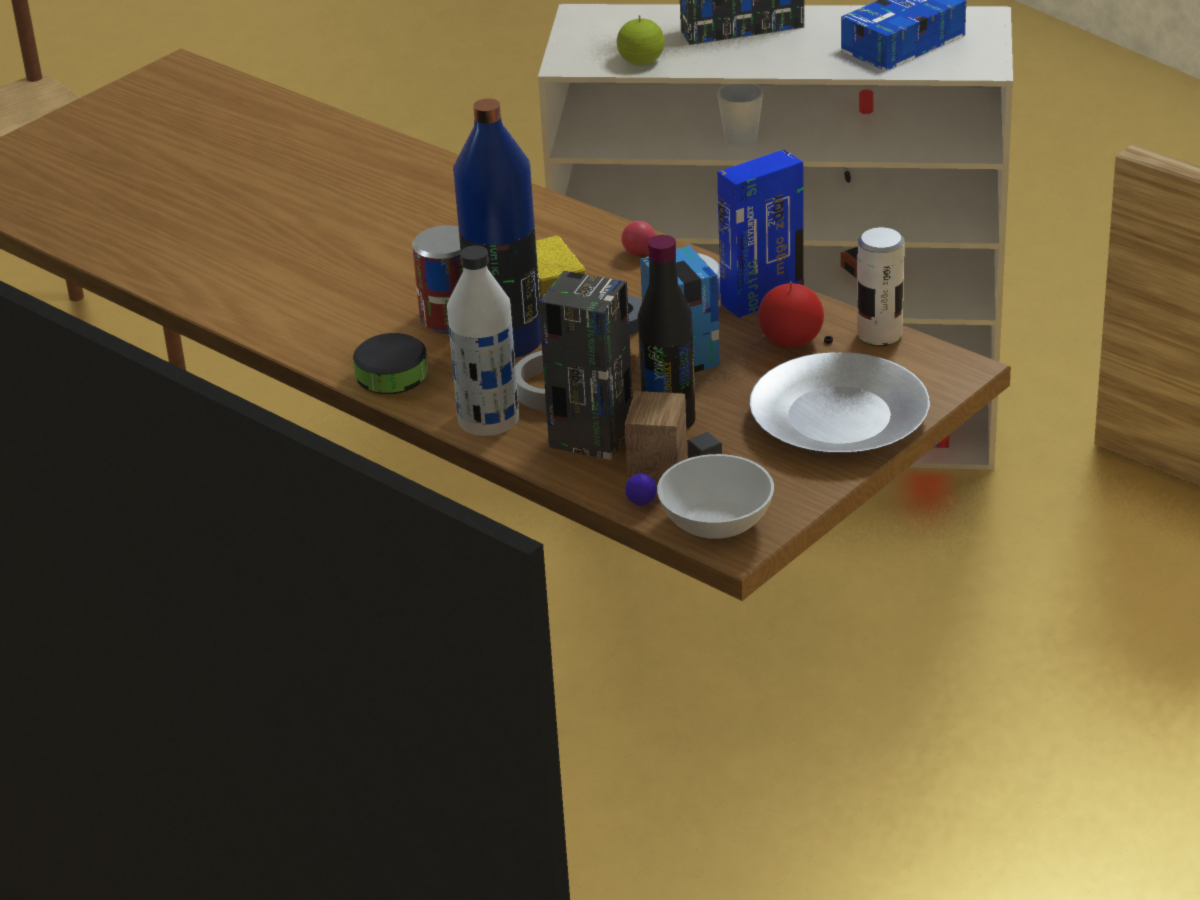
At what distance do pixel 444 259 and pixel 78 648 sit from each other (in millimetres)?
626

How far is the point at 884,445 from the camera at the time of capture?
9.239 feet

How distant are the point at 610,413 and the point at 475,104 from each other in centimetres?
38.4

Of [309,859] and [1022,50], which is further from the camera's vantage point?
[1022,50]

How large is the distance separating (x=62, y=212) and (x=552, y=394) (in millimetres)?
881

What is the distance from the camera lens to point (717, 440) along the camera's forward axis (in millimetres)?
2831

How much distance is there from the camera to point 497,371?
2864 millimetres

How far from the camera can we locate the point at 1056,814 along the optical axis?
3613 mm

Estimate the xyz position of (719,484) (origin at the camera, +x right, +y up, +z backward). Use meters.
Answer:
(0.128, -0.037, -2.782)

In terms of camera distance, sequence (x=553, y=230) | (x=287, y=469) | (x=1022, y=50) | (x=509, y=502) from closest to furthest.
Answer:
(x=287, y=469) → (x=553, y=230) → (x=509, y=502) → (x=1022, y=50)

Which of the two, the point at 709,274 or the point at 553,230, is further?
the point at 553,230

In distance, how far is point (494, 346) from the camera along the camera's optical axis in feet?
9.33

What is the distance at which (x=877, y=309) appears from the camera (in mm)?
2986

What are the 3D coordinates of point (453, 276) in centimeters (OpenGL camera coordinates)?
(-17.2, 20.4, -304.1)

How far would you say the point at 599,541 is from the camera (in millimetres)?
4184

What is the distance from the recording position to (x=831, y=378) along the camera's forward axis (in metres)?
2.96

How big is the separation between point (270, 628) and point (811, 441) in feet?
2.06

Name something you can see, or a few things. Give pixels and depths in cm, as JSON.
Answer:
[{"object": "cube", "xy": [703, 445], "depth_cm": 282.4}, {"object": "can", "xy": [390, 363], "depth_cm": 297.6}]
